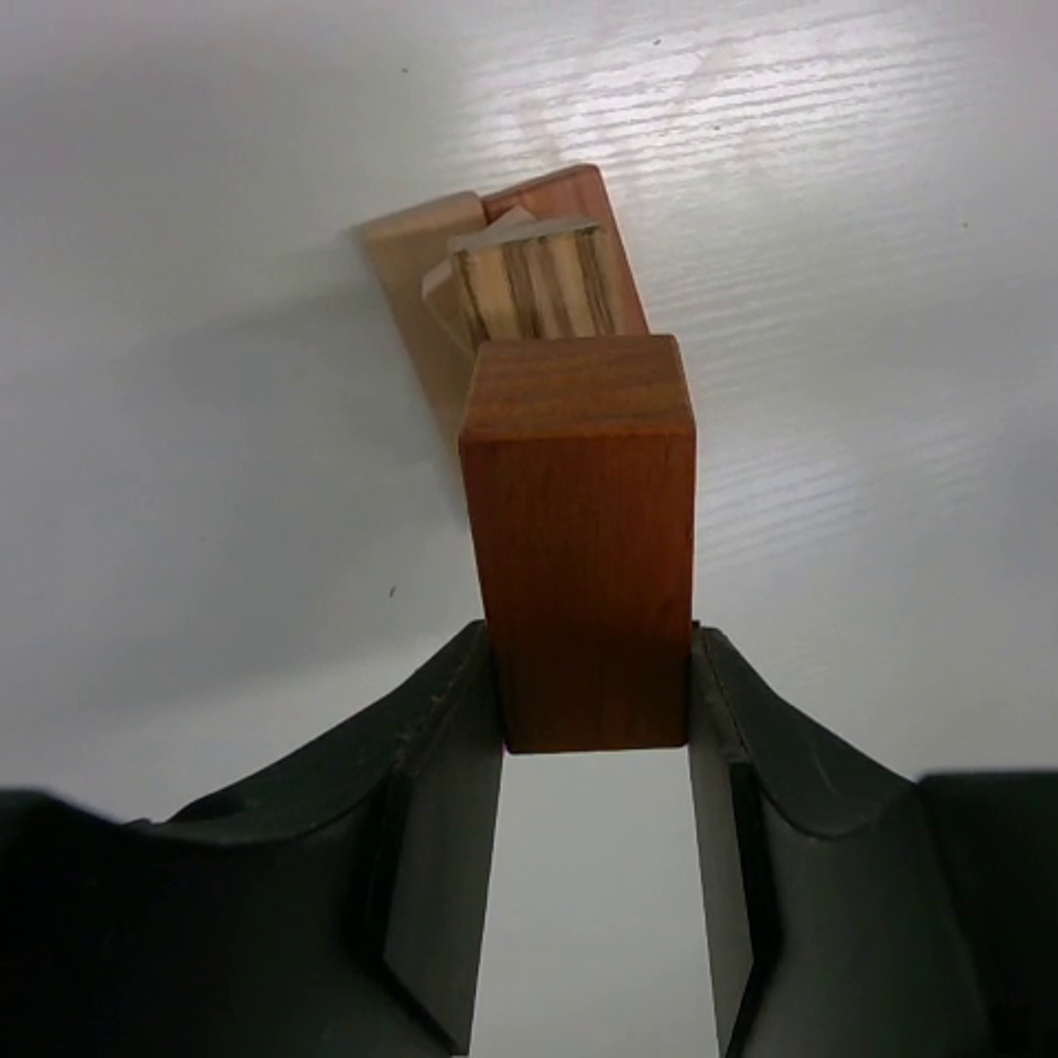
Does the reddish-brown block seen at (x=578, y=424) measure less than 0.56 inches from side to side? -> No.
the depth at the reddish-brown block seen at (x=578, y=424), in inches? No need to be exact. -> 4 inches.
